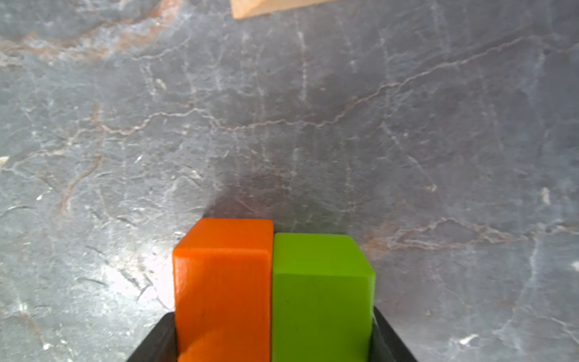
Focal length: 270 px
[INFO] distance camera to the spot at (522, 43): 10 centimetres
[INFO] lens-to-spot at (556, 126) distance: 11 centimetres
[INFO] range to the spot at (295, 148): 10 centimetres
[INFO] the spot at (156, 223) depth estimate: 11 centimetres
